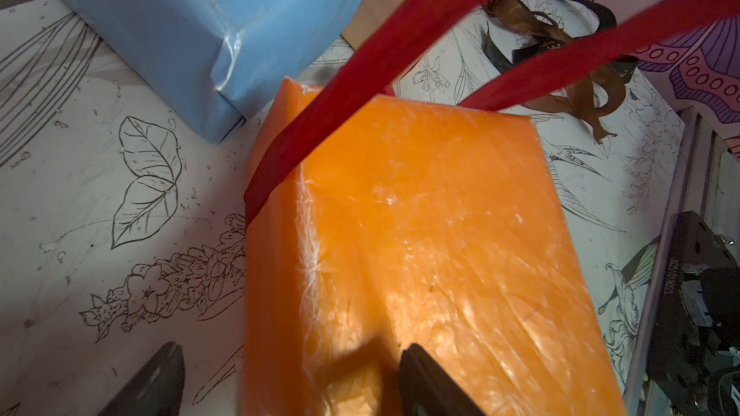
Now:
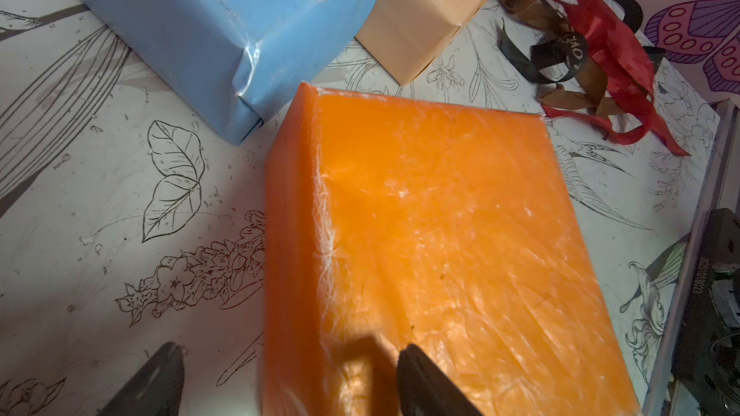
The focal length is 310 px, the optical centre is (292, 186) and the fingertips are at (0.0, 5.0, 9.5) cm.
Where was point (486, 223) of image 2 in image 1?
[476, 230]
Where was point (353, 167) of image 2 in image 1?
[339, 172]
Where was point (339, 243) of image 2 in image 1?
[323, 256]
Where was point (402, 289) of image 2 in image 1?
[390, 303]
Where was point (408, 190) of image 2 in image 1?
[397, 196]
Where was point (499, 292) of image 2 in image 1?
[490, 304]
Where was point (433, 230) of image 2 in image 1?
[422, 239]
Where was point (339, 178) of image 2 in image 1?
[325, 184]
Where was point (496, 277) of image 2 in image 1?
[487, 288]
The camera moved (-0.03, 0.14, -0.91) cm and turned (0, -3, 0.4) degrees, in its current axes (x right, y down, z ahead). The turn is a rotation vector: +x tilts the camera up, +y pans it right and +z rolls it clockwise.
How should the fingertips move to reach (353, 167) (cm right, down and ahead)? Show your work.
Same point in image 1: (339, 172)
Lens distortion: small
Without the rotation = (339, 172) rotated by (0, 3, -0.4) degrees = (356, 171)
Parallax in y = 171 - 167 = 4 px, too small to triangulate
Depth by eye ≈ 11.7 cm
Right of the camera = (x - centre x) × depth / focal length = (353 - 292) × 11.7 / 310 = 2.3 cm
Down from the camera = (y - centre y) × depth / focal length = (167 - 186) × 11.7 / 310 = -0.7 cm
Offset = (right, down, depth) - fingertips = (2.3, -0.7, 11.7) - (0.0, 5.0, 9.5) = (2.3, -5.7, 2.2) cm
Between the fingers? no
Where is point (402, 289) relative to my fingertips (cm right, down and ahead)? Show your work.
Same point in image 1: (390, 303)
Lens distortion: small
Without the rotation = (390, 303) rotated by (0, 3, -0.4) degrees = (409, 304)
Parallax in y = 304 - 289 = 15 px
Pixels from centre = 304 - 186 = 118 px
Depth = (focal length × move down - pixels from centre × move ahead) / parallax = (310 × 0.14 - 118 × (-0.91)) / 15 = (43.4 - (-107.38)) / 15 = 150.78 / 15 = 10.1 cm
Right of the camera ≈ 3.6 cm
Down from the camera ≈ 3.1 cm
Offset = (right, down, depth) - fingertips = (3.6, 3.1, 10.1) - (0.0, 5.0, 9.5) = (3.6, -1.9, 0.6) cm
Between the fingers? maybe
